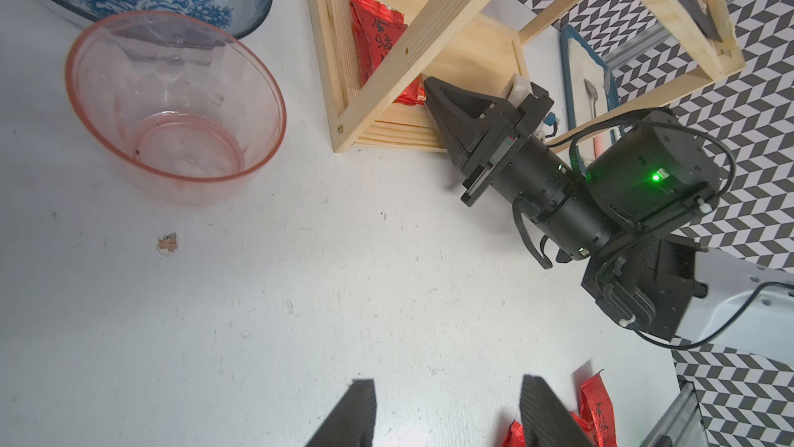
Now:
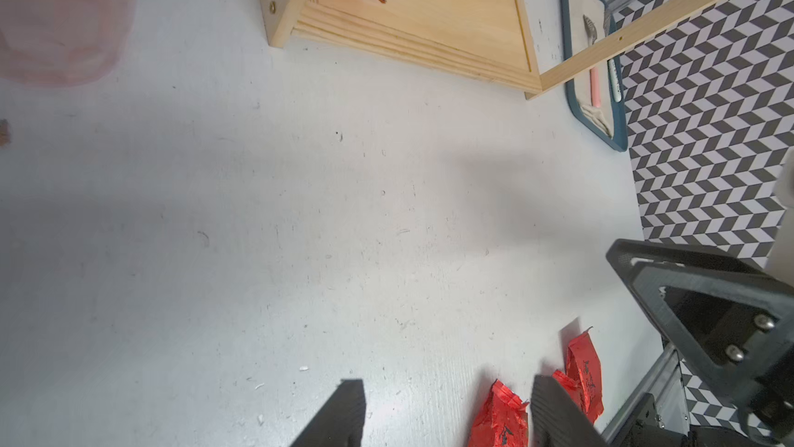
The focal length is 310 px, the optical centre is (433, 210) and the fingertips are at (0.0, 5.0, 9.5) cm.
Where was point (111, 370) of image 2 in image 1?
[231, 411]
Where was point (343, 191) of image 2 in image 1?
[386, 260]
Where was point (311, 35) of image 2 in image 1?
[366, 144]
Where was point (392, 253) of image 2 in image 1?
[424, 309]
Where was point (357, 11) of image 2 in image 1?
[400, 119]
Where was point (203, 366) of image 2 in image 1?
[288, 407]
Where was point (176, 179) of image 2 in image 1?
[272, 263]
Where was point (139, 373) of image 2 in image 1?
[247, 413]
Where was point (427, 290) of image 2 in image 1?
[452, 339]
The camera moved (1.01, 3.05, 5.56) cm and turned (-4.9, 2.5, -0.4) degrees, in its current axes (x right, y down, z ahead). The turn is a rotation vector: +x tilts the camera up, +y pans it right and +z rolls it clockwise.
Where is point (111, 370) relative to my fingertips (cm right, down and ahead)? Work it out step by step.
In image 1: (231, 411)
Lens distortion: small
With the camera's turn undone = (231, 411) rotated by (4.9, -2.5, 0.4) degrees = (221, 379)
Shift in x = 221 - 111 = 110 px
Pixels from centre = 221 - 433 = -212 px
Depth = (focal length * move right - pixels from centre * move ahead) / shift = (310 * 1.01 - (-212) * 5.56) / 110 = (313.1 - (-1178.72)) / 110 = 1491.82 / 110 = 13.6 cm
Right of the camera ~ -14.2 cm
Down from the camera ~ 6.5 cm
From the fingertips = (right, down, depth) - fingertips = (-14.2, 6.5, 13.6) - (0.0, 5.0, 9.5) = (-14.2, 1.5, 4.1) cm
Between the fingers? no
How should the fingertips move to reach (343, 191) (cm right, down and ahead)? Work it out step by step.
In image 1: (386, 260)
Lens distortion: small, but non-square pixels can throw off triangulation
Depth by eye ~ 21.9 cm
Right of the camera = (x - centre x) * depth / focal length = (343 - 433) * 21.9 / 310 = -6.4 cm
Down from the camera = (y - centre y) * depth / focal length = (191 - 210) * 21.9 / 310 = -1.3 cm
From the fingertips = (right, down, depth) - fingertips = (-6.4, -1.3, 21.9) - (0.0, 5.0, 9.5) = (-6.4, -6.3, 12.4) cm
Between the fingers? no
